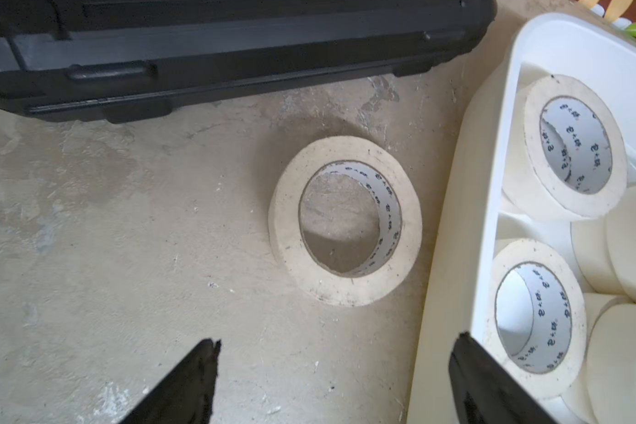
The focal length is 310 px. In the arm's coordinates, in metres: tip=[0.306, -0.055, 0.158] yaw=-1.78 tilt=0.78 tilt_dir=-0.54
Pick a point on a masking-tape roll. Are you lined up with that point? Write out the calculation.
Masking-tape roll: at (550, 171)
Going straight down, the gripper lands at: (281, 306)
Offset right in the picture ≈ 0.191 m
Offset up in the picture ≈ 0.094 m
Picture right, in the arm's axes = (cos(yaw), sin(yaw)) = (cos(-1.78), sin(-1.78)) = (-0.208, -0.978)
Picture up, in the arm's axes = (-sin(yaw), cos(yaw)) = (0.978, -0.208)
Move = offset right × picture right + offset up × picture up = 0.191 × (-0.208, -0.978) + 0.094 × (0.978, -0.208) = (0.052, -0.206) m
Goal = tip + move = (0.306, -0.055) + (0.052, -0.206) = (0.358, -0.261) m
Distance to move = √(0.052² + (-0.206)²) = 0.212 m
Lined up (within 0.02 m)? 0.212 ≥ 0.02, so no
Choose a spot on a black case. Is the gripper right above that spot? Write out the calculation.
Black case: at (117, 17)
Going straight down, the gripper lands at: (281, 306)
Offset right in the picture ≈ -0.105 m
Offset up in the picture ≈ 0.148 m
Picture right, in the arm's axes = (cos(yaw), sin(yaw)) = (cos(-1.78), sin(-1.78)) = (-0.208, -0.978)
Picture up, in the arm's axes = (-sin(yaw), cos(yaw)) = (0.978, -0.208)
Move = offset right × picture right + offset up × picture up = -0.105 × (-0.208, -0.978) + 0.148 × (0.978, -0.208) = (0.167, 0.072) m
Goal = tip + move = (0.306, -0.055) + (0.167, 0.072) = (0.473, 0.017) m
Distance to move = √(0.167² + 0.072²) = 0.182 m
Lined up (within 0.02 m)? 0.182 ≥ 0.02, so no
